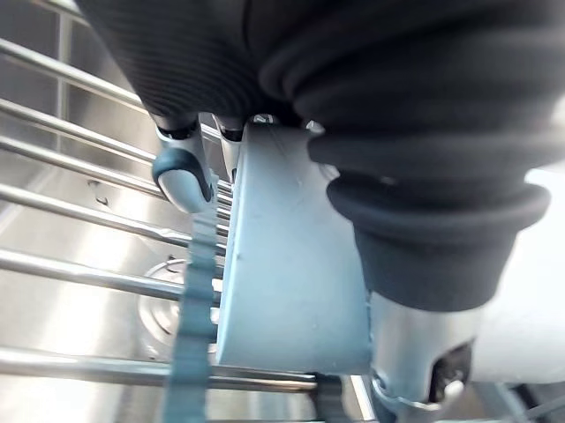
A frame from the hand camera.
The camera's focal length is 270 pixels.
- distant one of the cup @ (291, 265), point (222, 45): cup @ (291, 265)
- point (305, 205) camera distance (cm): 9
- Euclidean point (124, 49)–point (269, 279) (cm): 8
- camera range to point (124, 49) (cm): 7
